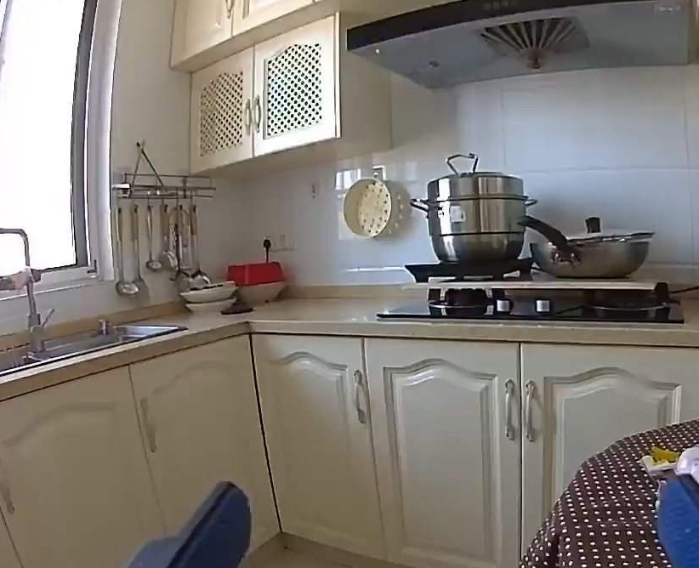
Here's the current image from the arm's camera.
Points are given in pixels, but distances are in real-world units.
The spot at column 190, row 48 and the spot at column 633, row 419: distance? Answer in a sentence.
Measured in 3D, the distance from the spot at column 190, row 48 to the spot at column 633, row 419 is 199 centimetres.
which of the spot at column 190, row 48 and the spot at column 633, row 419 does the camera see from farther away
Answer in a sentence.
In this photo, of the spot at column 190, row 48 and the spot at column 633, row 419, the more distant one is the spot at column 190, row 48.
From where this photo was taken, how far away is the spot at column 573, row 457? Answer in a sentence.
The scene depth at the spot at column 573, row 457 is 104 centimetres.
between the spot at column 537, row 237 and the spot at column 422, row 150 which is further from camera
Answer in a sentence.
From the camera's viewpoint, the farther of the spot at column 537, row 237 and the spot at column 422, row 150 is the spot at column 422, row 150.
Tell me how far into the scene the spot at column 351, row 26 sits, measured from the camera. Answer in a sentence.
The spot at column 351, row 26 is at a depth of 164 centimetres.
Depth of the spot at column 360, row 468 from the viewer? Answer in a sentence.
From where the picture was taken, the spot at column 360, row 468 is about 139 centimetres away.
